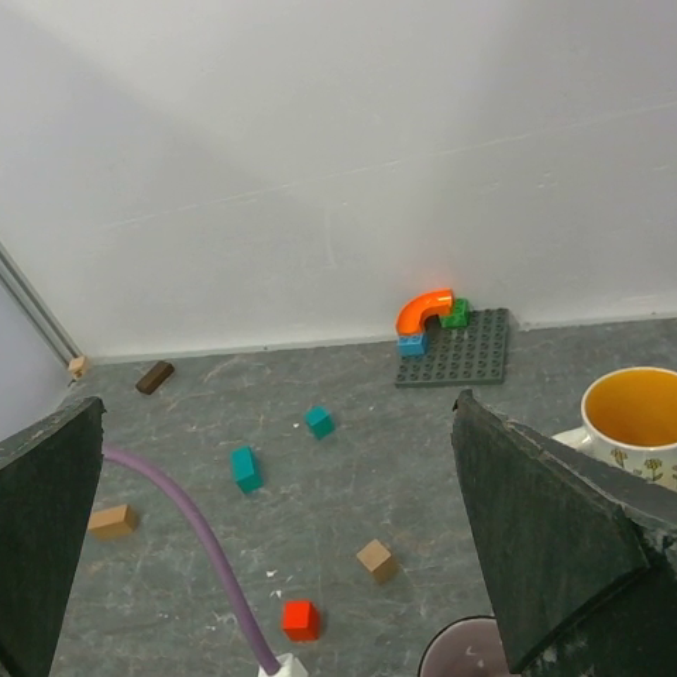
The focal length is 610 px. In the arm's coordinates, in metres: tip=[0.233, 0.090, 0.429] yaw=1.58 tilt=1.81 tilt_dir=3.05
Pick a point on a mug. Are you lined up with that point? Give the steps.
Mug: pixel (645, 405)
Where the gripper would land if lowered vertically: below the image
Error right in the image: about 0.190 m
Error up in the image: about 0.253 m
Image right, in the arm's axes = (cos(yaw), sin(yaw)) = (cos(1.58), sin(1.58)) = (-0.009, 1.000)
Image up, in the arm's axes = (-sin(yaw), cos(yaw)) = (-1.000, -0.009)
Move = error right * image right + error up * image up = 0.190 * (-0.009, 1.000) + 0.253 * (-1.000, -0.009) = (-0.255, 0.188) m
New position = tip + move = (0.233, 0.090) + (-0.255, 0.188) = (-0.022, 0.278) m
Distance to move = sqrt((-0.255)^2 + 0.188^2) = 0.317 m
Lined up (within 0.02 m)? 0.317 >= 0.02, so no
